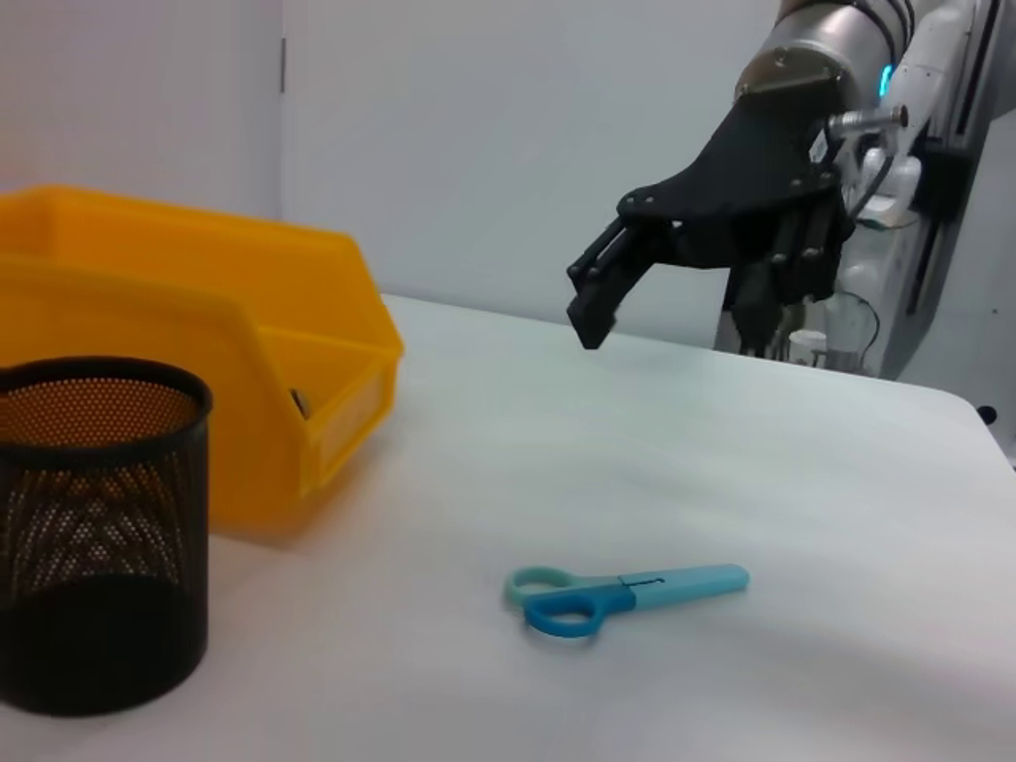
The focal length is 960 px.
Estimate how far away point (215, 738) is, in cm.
33.4
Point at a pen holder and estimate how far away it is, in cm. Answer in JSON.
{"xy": [124, 500], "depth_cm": 31.8}
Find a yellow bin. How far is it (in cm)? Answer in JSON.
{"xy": [265, 308], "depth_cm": 54.7}
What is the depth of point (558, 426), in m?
0.62
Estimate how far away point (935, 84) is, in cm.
166.3
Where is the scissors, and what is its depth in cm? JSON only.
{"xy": [594, 599], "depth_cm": 41.9}
